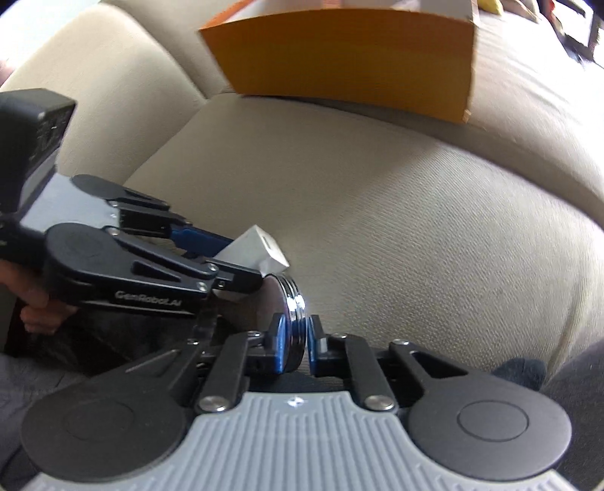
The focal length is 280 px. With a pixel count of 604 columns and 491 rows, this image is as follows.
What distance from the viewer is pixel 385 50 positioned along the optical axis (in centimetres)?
18.1

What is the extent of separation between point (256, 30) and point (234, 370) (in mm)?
283

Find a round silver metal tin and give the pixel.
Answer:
(293, 306)

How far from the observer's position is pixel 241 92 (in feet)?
1.035

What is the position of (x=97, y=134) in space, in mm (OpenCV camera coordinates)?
(-280, -172, 300)

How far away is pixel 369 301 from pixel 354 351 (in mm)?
118

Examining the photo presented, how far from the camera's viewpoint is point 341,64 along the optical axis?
21.9 centimetres

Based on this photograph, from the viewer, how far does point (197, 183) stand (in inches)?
11.77

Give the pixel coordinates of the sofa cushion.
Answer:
(415,212)

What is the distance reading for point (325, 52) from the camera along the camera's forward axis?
21.1 centimetres

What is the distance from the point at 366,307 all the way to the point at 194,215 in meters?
0.193

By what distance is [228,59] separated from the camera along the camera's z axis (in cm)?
26.0

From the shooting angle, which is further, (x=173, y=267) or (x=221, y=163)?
(x=221, y=163)

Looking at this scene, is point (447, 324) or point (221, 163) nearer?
point (447, 324)

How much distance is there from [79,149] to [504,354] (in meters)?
0.524

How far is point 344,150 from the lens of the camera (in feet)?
0.853

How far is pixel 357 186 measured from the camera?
241 mm

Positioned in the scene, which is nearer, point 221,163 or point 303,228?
point 303,228

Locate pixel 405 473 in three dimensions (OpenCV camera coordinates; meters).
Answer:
(0.019, 0.038, 0.036)
